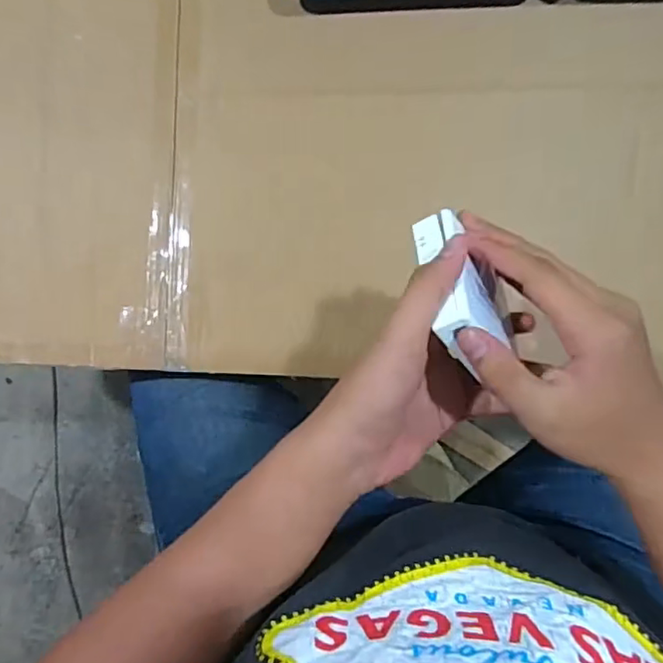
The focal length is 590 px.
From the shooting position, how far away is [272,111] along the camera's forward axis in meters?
0.566

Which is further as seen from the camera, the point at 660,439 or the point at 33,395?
the point at 33,395

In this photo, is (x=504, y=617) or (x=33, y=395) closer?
(x=504, y=617)

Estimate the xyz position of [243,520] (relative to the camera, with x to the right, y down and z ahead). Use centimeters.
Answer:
(-5.1, 10.7, 33.0)

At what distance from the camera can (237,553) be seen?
32.9 centimetres

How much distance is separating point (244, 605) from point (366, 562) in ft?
0.245

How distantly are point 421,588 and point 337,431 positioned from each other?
9.5 centimetres

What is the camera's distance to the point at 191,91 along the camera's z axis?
1.817ft

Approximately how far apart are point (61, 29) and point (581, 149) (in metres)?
0.512

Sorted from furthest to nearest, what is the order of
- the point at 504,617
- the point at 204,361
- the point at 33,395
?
the point at 33,395, the point at 204,361, the point at 504,617

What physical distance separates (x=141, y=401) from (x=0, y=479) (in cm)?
90.4

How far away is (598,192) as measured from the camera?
54.1 centimetres

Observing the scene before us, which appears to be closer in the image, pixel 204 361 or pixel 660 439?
pixel 660 439

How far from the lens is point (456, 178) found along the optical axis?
1.902 feet

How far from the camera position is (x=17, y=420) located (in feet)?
4.190

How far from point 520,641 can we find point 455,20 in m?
0.513

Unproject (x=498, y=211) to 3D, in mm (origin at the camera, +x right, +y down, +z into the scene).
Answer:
(156, -115, 575)

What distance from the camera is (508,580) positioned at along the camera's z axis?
1.095 feet

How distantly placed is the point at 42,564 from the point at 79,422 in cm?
32.6

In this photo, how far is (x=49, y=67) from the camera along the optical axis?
567 mm

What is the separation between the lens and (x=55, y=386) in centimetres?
126.8

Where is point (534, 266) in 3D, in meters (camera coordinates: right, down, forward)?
(0.110, -0.036, 0.334)

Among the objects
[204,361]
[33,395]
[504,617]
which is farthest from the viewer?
[33,395]
